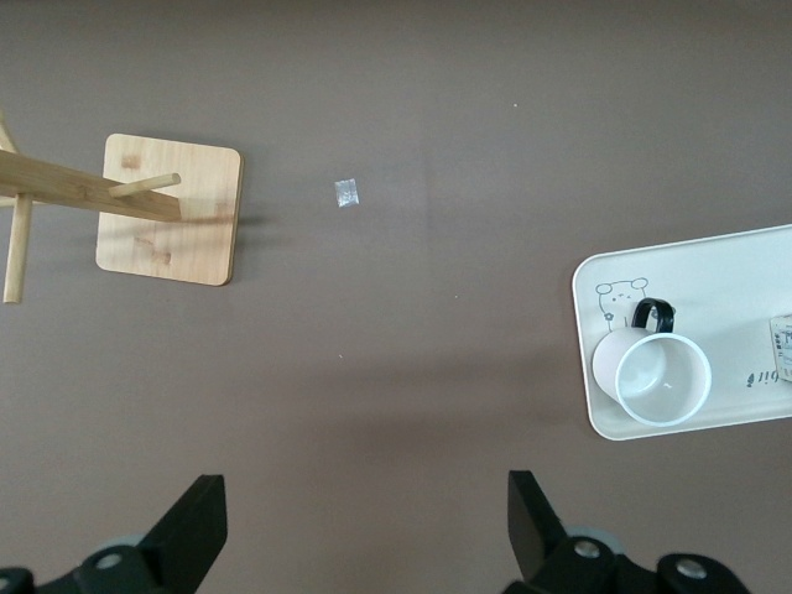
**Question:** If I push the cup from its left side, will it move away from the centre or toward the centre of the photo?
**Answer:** Away from the centre.

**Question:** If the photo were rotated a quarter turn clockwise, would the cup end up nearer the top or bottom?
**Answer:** Bottom.

